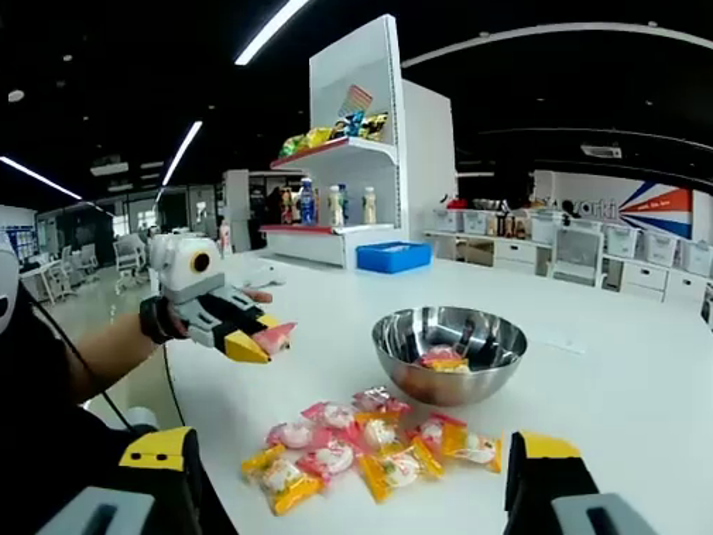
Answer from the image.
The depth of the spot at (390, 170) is 52.5 inches.
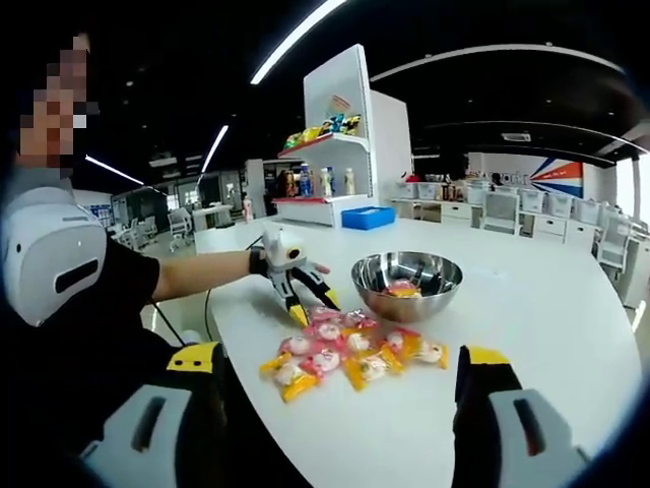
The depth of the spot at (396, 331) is 12.3 inches.
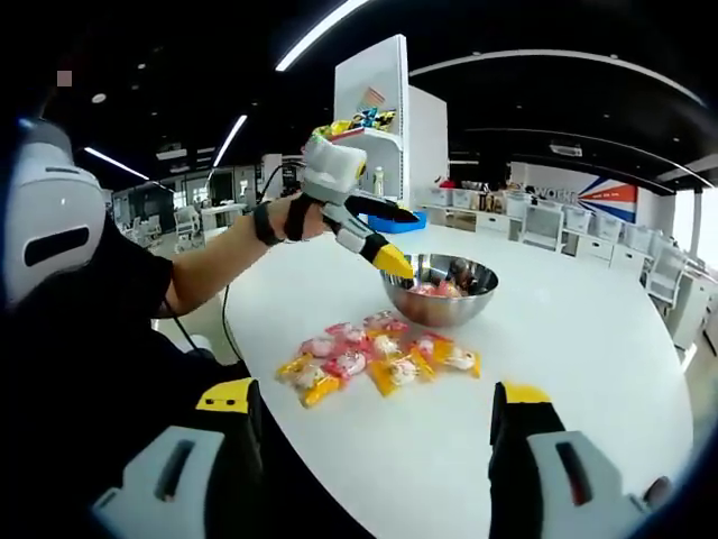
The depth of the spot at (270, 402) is 9.0 inches.
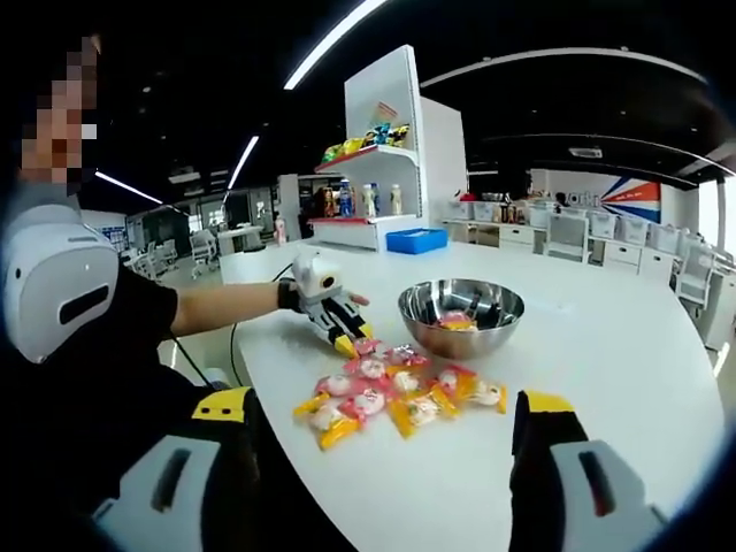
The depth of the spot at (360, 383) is 11.8 inches.
